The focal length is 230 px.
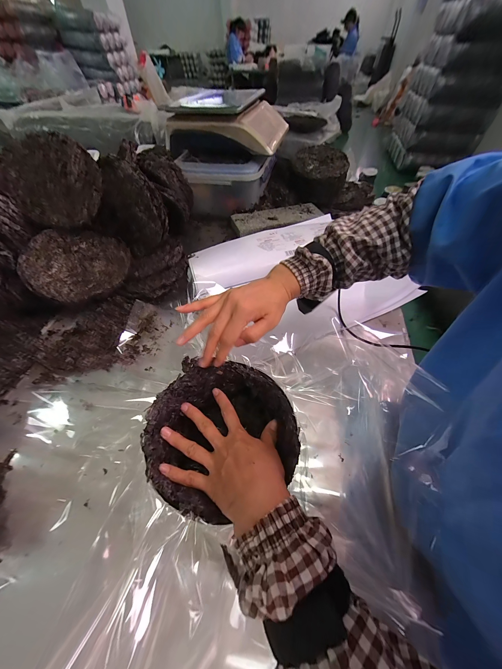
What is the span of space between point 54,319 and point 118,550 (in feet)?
1.610

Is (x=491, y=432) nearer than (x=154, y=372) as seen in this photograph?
Yes

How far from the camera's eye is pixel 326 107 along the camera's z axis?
1.075 m

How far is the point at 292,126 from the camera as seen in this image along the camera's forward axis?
0.940 m

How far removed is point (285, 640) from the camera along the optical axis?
0.500 ft

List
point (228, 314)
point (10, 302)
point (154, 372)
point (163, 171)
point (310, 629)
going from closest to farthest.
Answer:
point (310, 629), point (228, 314), point (154, 372), point (10, 302), point (163, 171)

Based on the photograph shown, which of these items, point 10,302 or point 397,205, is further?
point 10,302

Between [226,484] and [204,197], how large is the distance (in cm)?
84.9

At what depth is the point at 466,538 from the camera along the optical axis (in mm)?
163

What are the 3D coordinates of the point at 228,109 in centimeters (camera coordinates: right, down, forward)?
(-6.4, -64.1, 65.5)

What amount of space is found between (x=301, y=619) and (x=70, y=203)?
750 millimetres

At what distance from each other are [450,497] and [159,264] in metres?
0.622

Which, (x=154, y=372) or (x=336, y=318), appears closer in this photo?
(x=154, y=372)

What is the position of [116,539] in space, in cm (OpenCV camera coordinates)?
(-17.1, 26.0, 29.1)

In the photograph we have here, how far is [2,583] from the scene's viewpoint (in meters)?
0.271

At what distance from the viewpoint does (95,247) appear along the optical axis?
55.2 cm

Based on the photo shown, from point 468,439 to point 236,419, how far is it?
22.6 centimetres

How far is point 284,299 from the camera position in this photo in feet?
1.036

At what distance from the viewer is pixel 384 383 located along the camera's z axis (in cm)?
39.8

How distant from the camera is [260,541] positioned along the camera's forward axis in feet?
0.578

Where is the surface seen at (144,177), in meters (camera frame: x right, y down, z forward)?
(-0.243, -0.359, 0.525)

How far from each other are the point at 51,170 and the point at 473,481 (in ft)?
2.704

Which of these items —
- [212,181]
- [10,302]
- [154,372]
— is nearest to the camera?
[154,372]
